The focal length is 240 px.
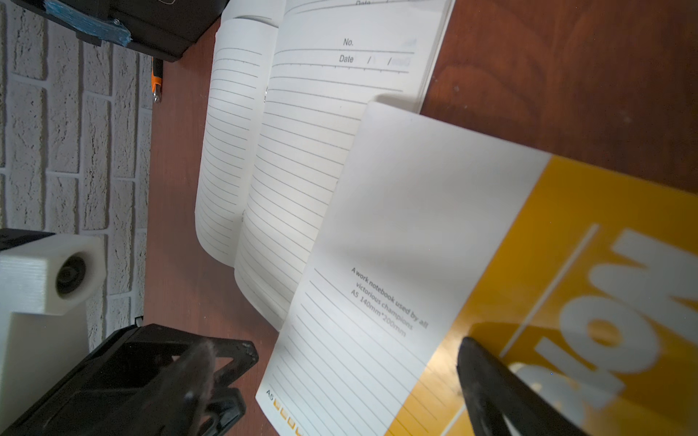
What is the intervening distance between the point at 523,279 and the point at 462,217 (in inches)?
1.12

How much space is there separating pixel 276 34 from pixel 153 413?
0.704 ft

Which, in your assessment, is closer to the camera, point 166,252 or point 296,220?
point 296,220

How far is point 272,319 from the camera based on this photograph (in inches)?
7.44

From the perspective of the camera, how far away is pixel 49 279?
0.365 feet

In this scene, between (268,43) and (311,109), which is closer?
(311,109)

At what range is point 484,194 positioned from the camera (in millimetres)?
94

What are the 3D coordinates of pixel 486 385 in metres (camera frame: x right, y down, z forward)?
(0.048, 0.052, 0.078)

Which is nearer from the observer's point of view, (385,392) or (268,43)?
(385,392)

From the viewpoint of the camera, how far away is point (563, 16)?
80mm

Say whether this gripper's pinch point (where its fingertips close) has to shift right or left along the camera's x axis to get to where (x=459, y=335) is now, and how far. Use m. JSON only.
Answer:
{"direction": "right", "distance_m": 0.049}

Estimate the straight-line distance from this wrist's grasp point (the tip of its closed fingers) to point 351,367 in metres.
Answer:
0.051

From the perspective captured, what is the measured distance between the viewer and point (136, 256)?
581mm

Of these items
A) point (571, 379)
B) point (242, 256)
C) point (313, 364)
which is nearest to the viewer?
point (571, 379)

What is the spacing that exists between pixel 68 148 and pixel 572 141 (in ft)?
2.417

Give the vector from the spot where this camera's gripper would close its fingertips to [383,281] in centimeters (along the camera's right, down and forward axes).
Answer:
(2.2, -1.9, 2.8)

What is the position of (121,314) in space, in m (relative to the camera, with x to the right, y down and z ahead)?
(-0.507, 0.222, 0.575)

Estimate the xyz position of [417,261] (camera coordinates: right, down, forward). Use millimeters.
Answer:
(36, 20, 112)

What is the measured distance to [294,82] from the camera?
16.7 cm

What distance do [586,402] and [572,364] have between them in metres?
0.010

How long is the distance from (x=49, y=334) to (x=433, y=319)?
0.601ft

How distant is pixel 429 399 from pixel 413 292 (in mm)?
43

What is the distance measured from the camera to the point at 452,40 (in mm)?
103

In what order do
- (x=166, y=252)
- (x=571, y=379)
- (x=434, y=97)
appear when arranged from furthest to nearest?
(x=166, y=252) > (x=434, y=97) > (x=571, y=379)

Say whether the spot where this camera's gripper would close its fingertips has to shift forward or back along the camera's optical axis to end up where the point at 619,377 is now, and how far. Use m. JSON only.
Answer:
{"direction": "back", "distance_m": 0.025}

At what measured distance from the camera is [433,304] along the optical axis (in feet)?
0.349

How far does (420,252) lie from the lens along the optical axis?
11.1 cm
